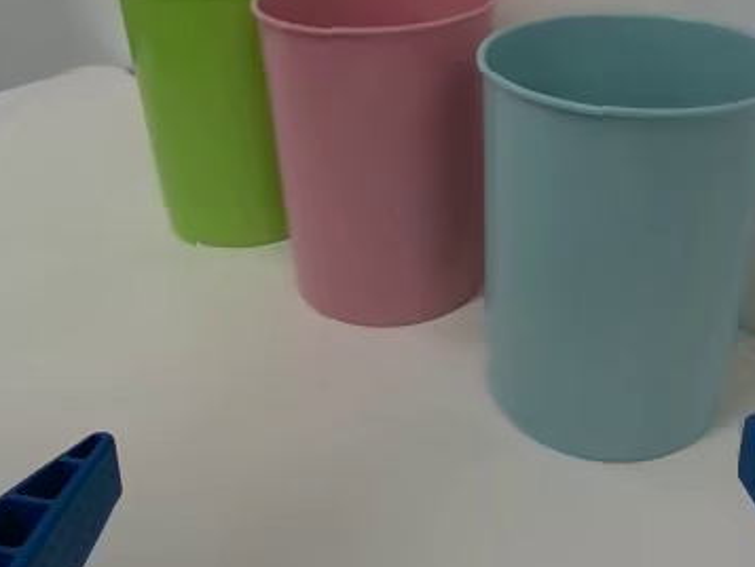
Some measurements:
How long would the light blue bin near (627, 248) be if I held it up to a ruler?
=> It comes to about 0.267 m.
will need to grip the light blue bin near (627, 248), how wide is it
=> Just about 0.144 m.
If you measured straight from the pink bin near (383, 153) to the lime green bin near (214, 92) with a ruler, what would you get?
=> Around 0.171 m.
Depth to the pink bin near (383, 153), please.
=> I'd estimate 0.536 m.
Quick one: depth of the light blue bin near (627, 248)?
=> It's 0.412 m away.
